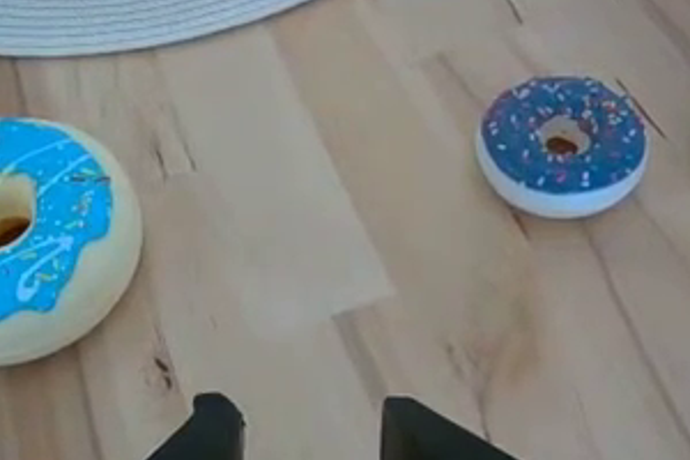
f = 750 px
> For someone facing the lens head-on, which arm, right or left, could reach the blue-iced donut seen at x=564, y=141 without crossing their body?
Left.
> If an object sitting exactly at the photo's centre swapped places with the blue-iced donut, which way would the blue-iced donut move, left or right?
Left.
